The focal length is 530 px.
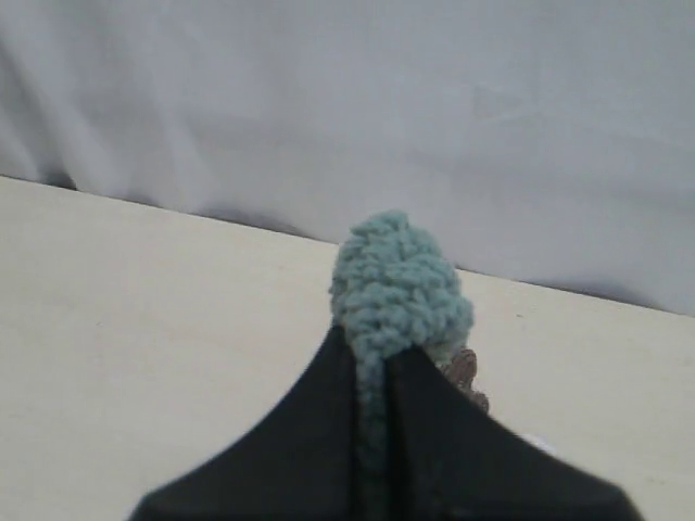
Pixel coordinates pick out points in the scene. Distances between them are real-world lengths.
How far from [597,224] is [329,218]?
0.242 m

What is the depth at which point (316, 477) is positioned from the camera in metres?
0.060

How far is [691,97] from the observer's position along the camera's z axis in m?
0.366

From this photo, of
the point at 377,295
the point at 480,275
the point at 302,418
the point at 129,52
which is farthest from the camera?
the point at 480,275

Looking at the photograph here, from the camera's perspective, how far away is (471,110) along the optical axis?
1.357 feet

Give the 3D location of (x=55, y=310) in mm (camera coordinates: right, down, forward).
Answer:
(-256, 63, 475)

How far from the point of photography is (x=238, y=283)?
1.647ft

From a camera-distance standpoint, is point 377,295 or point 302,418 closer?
point 302,418

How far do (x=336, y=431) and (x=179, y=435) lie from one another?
364mm

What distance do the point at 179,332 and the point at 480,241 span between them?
28.3cm

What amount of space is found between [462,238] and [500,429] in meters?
0.441

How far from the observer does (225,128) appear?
1.605 ft

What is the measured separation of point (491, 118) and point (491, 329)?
18.4 cm

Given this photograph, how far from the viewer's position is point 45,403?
0.411 m

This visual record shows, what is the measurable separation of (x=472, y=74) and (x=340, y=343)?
334 mm

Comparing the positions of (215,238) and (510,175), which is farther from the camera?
(215,238)

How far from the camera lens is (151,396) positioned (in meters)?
0.417

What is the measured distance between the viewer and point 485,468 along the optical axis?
0.062 m

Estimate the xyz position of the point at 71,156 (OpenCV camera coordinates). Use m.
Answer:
(-0.287, -0.086, 0.562)

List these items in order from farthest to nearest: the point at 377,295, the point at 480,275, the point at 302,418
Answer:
the point at 480,275 → the point at 377,295 → the point at 302,418

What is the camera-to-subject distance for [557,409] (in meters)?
0.421

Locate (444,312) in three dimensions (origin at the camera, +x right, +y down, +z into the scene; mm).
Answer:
(22, 17, 122)

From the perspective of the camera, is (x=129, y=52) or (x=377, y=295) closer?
(x=377, y=295)
